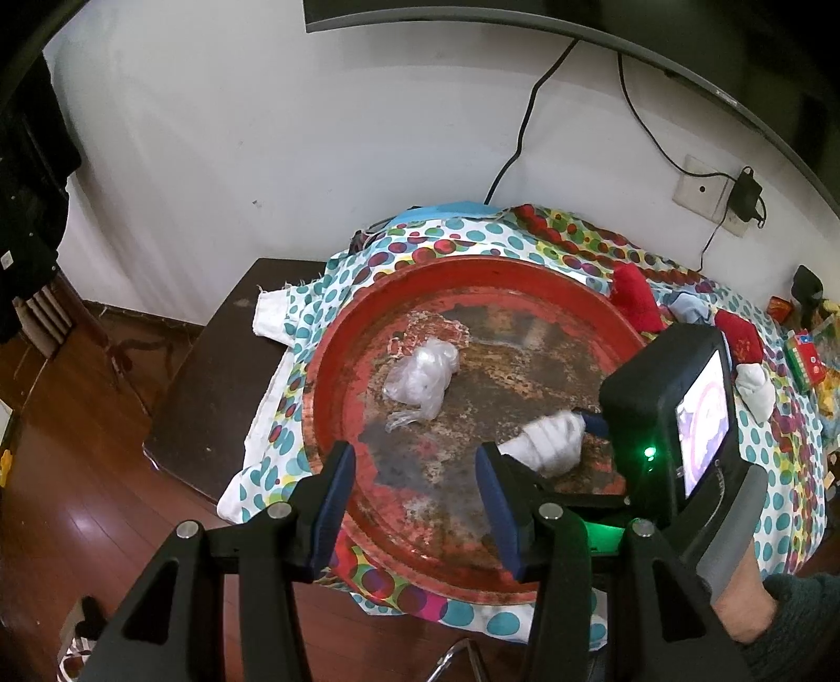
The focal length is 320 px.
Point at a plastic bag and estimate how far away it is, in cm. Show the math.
Location: (418, 380)
Opposite edges: (399, 426), (437, 339)
Apparent size = sqrt((437 - 399)^2 + (426 - 339)^2) = 95 px
True size: about 7.9 cm
Distance = focal length * true size / apparent size = 320 * 7.9 / 95 = 26.6 cm
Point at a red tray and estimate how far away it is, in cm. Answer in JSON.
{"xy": [538, 339], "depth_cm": 31.6}
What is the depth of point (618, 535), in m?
0.066
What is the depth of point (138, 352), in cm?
103.6
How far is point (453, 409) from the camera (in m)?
0.273
